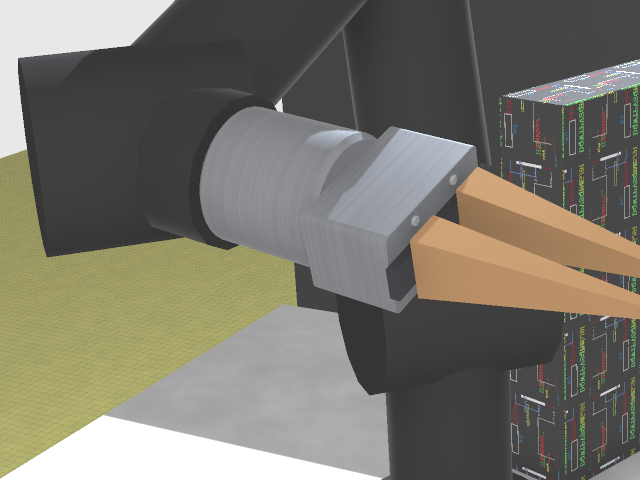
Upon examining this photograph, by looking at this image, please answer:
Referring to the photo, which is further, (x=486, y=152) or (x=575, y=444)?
(x=575, y=444)

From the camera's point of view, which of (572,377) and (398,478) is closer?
(398,478)

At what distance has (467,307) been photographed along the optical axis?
0.79m

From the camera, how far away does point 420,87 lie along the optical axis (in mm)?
802

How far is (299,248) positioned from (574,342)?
0.37 m

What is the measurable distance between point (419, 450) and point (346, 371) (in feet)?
1.22

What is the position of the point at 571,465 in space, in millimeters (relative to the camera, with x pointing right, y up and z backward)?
(184, -165, -970)

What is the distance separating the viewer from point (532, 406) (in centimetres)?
97.8

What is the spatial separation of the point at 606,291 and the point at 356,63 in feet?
1.03

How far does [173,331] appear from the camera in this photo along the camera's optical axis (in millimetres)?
3921

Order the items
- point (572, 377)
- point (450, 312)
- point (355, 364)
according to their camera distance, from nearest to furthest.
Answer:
point (450, 312) < point (355, 364) < point (572, 377)

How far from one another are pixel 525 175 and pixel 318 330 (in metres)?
0.43

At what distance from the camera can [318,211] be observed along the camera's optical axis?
1.988ft

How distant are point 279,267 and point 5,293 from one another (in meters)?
0.90

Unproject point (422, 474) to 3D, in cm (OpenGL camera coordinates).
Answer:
(6.5, -15.0, -84.5)

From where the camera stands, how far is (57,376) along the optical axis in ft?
11.99

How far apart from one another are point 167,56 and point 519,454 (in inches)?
18.30

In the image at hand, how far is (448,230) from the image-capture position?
23.25 inches

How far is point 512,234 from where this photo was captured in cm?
60.7

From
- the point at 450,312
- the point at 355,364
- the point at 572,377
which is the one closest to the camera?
the point at 450,312

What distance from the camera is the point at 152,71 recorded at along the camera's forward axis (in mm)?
680

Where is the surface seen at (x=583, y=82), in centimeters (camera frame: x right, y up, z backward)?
(18.9, 11.3, -95.2)
